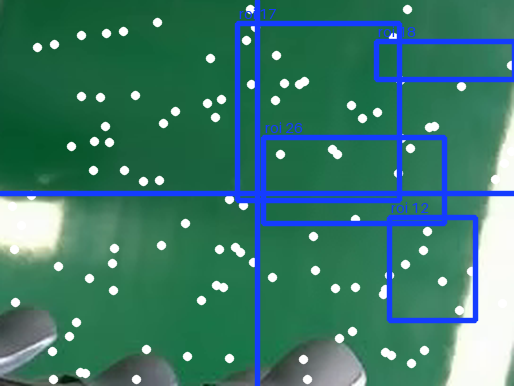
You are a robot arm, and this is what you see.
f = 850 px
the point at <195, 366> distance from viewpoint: 29.4 cm
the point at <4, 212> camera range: 27.1 cm
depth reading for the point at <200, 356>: 29.5 cm
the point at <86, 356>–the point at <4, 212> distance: 5.7 cm
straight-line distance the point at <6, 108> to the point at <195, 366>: 10.9 cm
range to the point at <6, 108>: 26.6 cm
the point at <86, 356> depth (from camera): 28.5 cm
